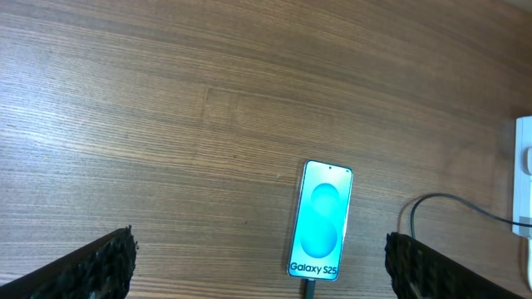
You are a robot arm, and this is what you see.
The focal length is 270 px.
lens-to-phone near (327, 178) distance:
13.8in
the phone near (327, 178) L/R of the jaws:
right
